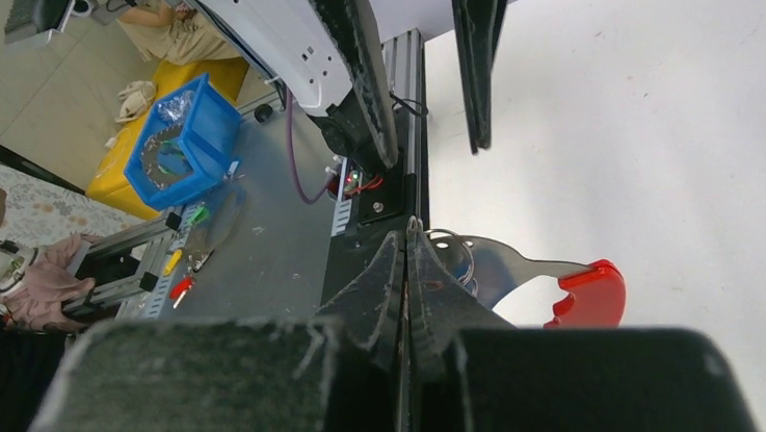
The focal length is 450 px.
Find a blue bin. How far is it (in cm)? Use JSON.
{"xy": [207, 140], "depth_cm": 83.8}
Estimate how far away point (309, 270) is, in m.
0.60
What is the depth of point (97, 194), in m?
2.27
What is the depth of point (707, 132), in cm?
43.8
